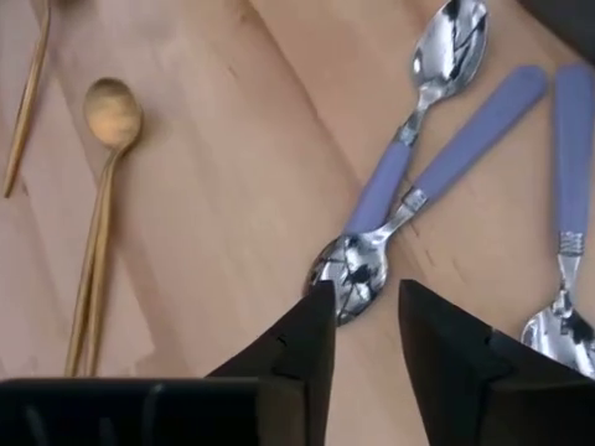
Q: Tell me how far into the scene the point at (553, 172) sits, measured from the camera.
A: I'd say 17.9 cm.
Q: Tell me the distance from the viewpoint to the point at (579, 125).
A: It's 17.6 cm away.
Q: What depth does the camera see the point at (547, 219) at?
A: Somewhere near 17.5 cm.
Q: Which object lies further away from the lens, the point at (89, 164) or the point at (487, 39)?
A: The point at (89, 164).
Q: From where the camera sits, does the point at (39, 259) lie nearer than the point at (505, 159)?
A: no
